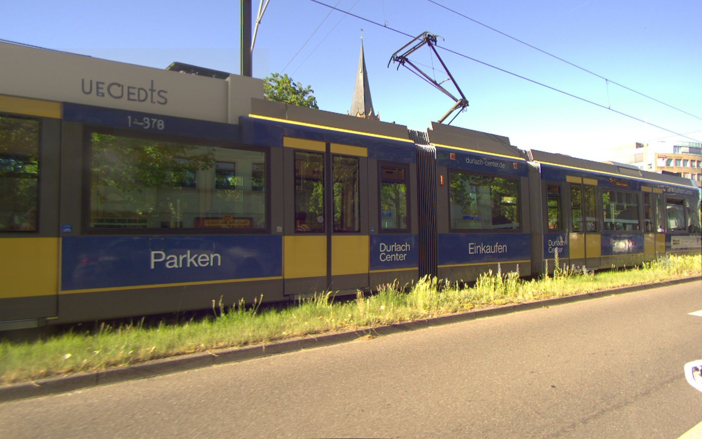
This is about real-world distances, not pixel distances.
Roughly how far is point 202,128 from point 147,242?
5.34ft

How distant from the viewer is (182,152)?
6796 millimetres

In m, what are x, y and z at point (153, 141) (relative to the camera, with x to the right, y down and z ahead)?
(-3.66, -1.42, 6.57)

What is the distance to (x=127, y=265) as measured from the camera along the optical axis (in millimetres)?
4443

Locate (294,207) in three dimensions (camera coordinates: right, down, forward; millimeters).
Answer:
(-923, -214, 5593)

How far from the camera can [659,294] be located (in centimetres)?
756

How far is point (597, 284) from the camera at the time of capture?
26.1ft

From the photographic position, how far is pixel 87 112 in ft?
14.1

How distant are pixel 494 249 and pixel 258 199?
208 inches

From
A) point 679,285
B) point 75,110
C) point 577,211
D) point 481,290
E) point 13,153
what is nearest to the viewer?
point 13,153

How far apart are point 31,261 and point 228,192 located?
2.26 metres

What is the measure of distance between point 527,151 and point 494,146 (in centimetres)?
126

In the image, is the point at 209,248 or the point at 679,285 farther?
the point at 679,285

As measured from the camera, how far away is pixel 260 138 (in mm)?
5362

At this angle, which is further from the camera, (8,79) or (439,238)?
(439,238)

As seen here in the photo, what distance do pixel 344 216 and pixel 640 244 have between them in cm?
1093

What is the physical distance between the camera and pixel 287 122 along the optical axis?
5.60 metres

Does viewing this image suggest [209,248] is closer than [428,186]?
Yes

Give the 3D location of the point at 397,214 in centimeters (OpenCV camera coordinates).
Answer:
(81, -13, 671)

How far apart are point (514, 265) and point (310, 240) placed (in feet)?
15.2

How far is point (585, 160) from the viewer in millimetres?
10395

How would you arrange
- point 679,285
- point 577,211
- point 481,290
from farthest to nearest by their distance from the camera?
point 577,211
point 679,285
point 481,290

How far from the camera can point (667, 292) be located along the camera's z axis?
25.6ft
